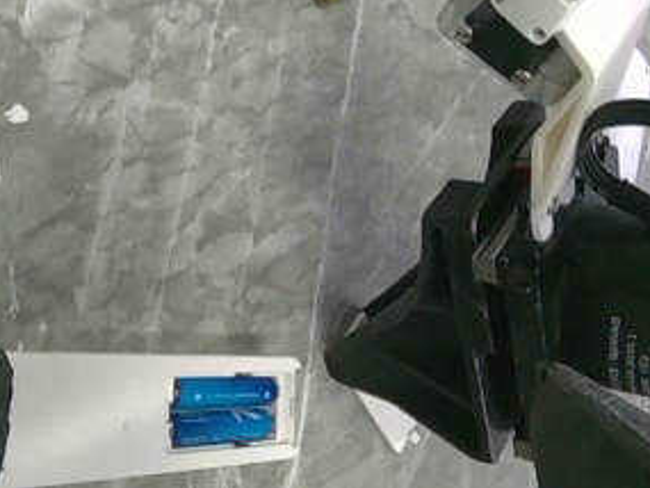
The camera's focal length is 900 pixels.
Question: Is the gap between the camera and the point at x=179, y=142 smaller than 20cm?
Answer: No

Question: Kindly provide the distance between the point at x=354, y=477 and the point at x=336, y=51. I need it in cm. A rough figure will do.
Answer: As the crow flies, the point at x=354, y=477 to the point at x=336, y=51 is 17cm.

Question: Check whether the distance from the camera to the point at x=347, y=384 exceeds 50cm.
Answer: No

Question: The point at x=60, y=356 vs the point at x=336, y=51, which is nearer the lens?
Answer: Of the point at x=60, y=356 and the point at x=336, y=51, nearest the camera position is the point at x=60, y=356.

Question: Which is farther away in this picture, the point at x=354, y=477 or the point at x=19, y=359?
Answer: Between the point at x=354, y=477 and the point at x=19, y=359, the object deeper in the scene is the point at x=354, y=477.

